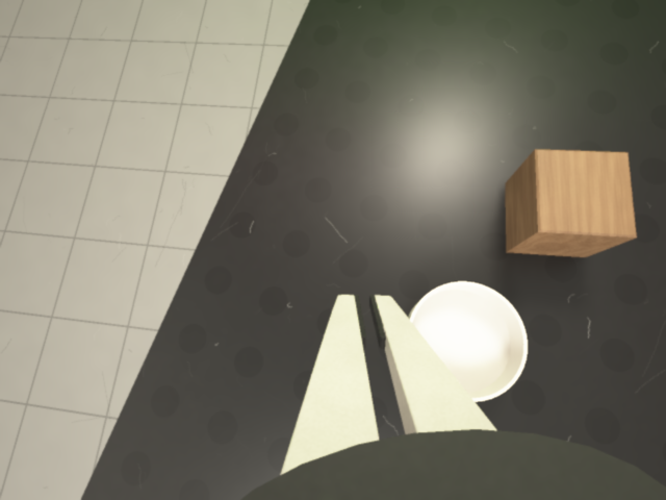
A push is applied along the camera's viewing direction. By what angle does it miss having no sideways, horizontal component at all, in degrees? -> 15
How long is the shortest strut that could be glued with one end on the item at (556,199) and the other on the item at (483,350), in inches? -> 1.3
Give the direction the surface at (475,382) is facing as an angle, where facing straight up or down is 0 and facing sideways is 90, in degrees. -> 0
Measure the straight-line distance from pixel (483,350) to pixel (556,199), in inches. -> 3.6
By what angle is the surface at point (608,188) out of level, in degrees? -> 0
